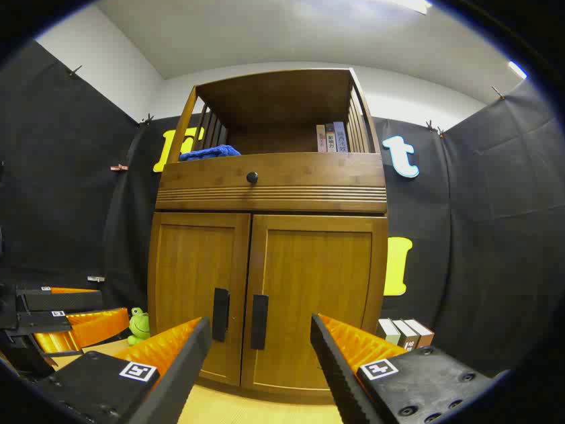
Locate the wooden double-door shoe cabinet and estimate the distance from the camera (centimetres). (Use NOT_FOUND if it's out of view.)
267,261, 41.7cm
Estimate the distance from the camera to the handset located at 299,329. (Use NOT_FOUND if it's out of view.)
NOT_FOUND
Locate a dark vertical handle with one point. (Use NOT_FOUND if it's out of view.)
220,314
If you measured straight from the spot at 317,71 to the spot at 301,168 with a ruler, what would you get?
~49.5cm.
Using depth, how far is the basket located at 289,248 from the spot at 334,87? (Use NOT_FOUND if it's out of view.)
NOT_FOUND
